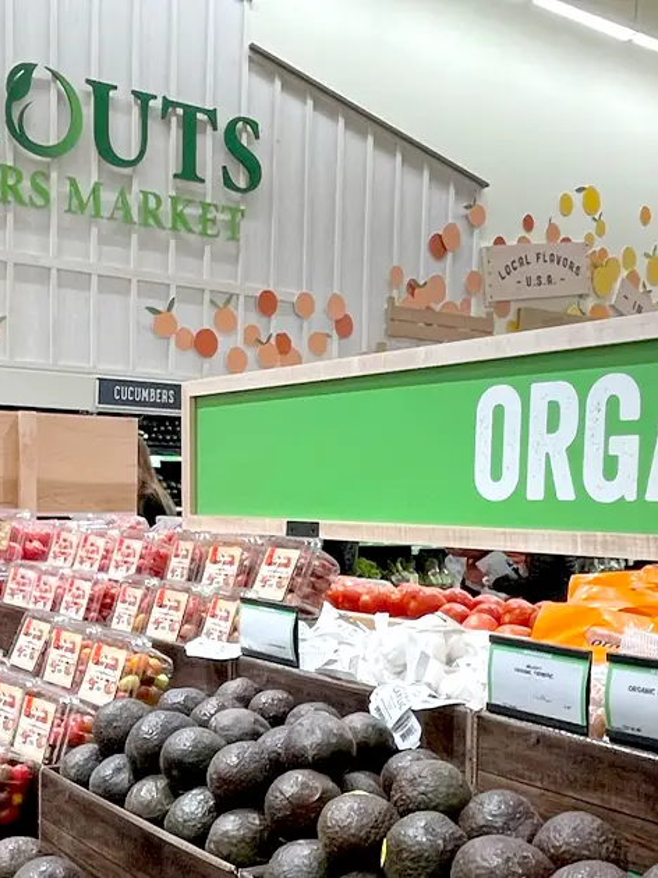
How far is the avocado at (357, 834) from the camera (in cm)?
100.9
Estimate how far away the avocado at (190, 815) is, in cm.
116.3
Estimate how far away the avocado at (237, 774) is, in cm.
116.8
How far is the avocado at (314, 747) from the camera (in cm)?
116.3
